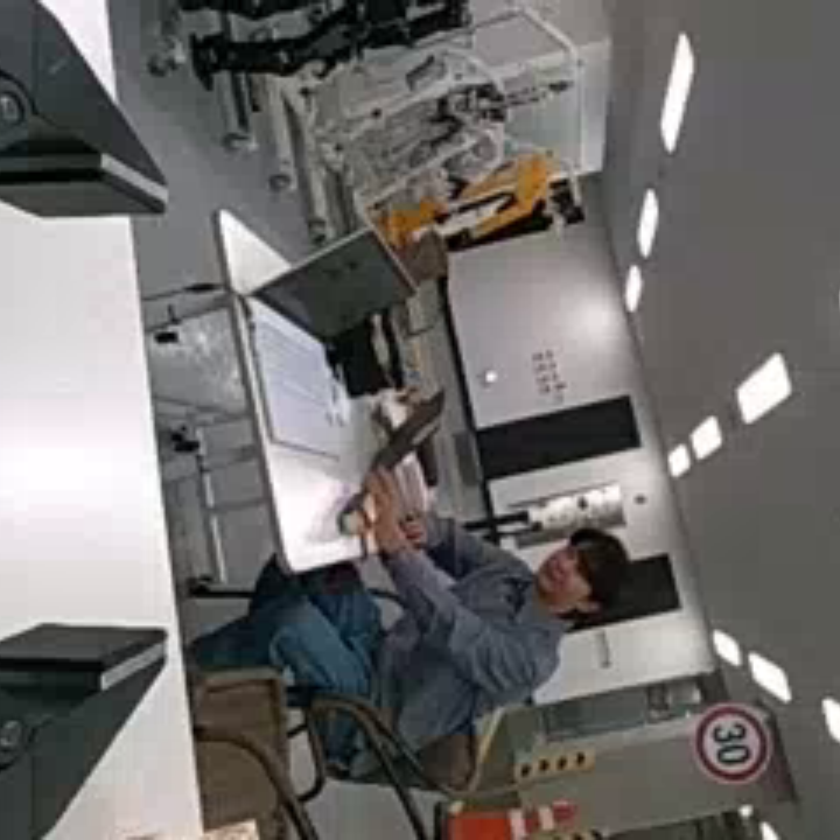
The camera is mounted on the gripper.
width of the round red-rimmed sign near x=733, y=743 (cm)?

45.5

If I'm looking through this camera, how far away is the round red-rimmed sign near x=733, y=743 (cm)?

445.6

